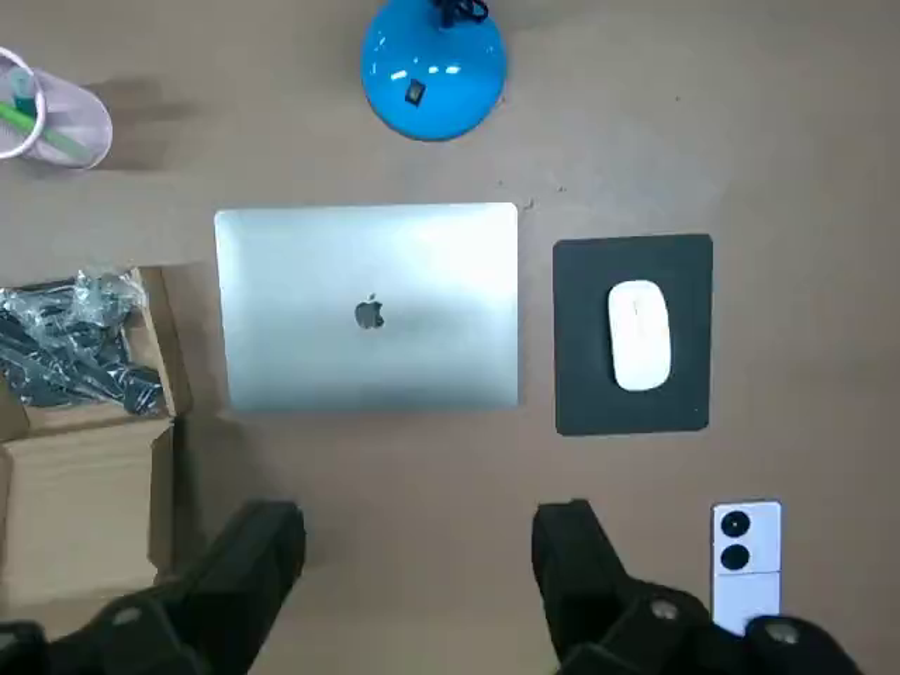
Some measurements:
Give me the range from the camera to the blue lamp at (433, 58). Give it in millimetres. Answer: 522 millimetres
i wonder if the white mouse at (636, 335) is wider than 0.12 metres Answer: no
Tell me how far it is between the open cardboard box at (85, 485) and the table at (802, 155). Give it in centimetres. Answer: 79.2 centimetres
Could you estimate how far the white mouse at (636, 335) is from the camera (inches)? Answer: 21.4 inches
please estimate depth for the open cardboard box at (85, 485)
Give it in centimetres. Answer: 54.3 centimetres
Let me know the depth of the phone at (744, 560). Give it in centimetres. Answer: 60.2 centimetres
